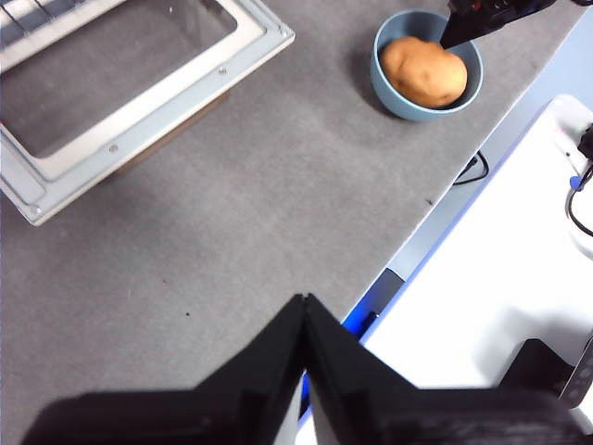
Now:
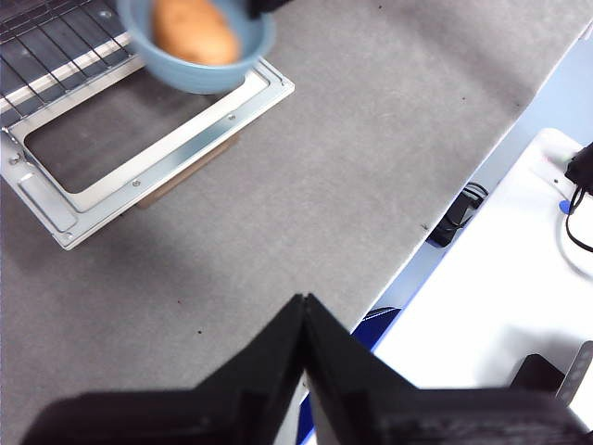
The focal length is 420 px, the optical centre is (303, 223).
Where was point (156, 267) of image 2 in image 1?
[137, 242]
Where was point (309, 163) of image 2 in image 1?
[307, 126]
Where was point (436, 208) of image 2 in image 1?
[443, 180]
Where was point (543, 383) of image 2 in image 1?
[543, 369]
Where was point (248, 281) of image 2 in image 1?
[240, 258]
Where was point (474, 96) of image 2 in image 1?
[489, 55]
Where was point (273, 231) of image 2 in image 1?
[268, 203]
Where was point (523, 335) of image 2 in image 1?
[524, 318]
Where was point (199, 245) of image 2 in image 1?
[186, 217]
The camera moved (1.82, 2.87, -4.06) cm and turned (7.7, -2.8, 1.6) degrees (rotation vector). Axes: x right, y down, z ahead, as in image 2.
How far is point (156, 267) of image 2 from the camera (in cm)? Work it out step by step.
Match in image 1: (137, 242)
Lens distortion: small
Without the rotation = (137, 242) rotated by (-7.7, 2.8, -1.6) degrees = (159, 303)
Shift in y = 303 - 267 = 36 px
Pixels from centre = 303 - 223 = 80 px
Depth = (focal length × move down - pixels from centre × move ahead) / shift = (420 × 2.87 - 80 × (-4.06)) / 36 = (1205.4 - (-324.8)) / 36 = 1530.2 / 36 = 42.5 cm
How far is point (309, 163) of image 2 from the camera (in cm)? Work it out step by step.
Match in image 1: (307, 126)
Lens distortion: small
Without the rotation = (307, 126) rotated by (-7.7, 2.8, -1.6) degrees = (325, 184)
Shift in y = 184 - 163 = 21 px
Pixels from centre = 184 - 223 = -39 px
Depth = (focal length × move down - pixels from centre × move ahead) / shift = (420 × 2.87 - (-39) × (-4.06)) / 21 = (1205.4 - 158.34) / 21 = 1047.06 / 21 = 49.9 cm
